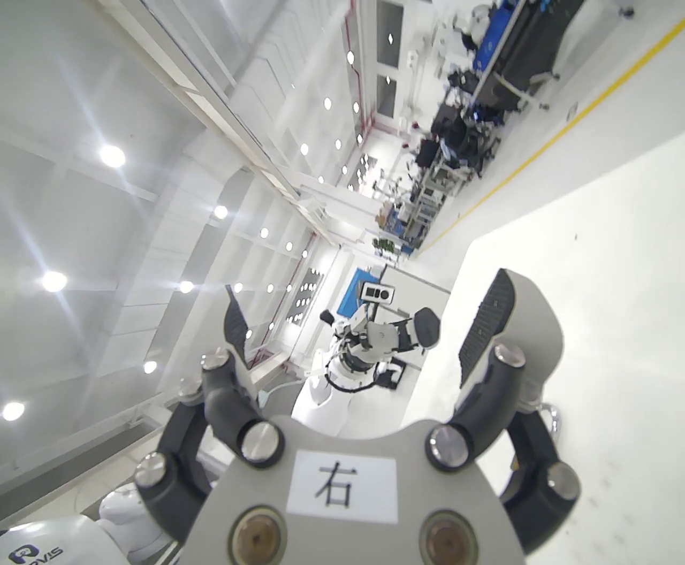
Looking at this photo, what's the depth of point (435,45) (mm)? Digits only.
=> 3577
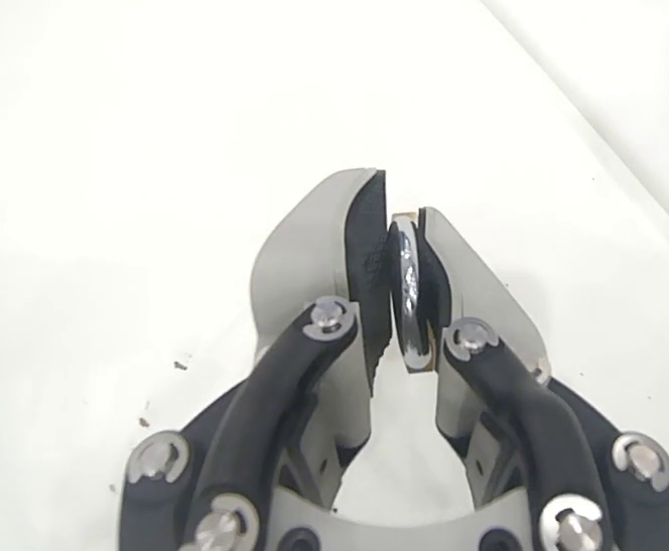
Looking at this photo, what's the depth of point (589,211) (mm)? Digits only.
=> 161
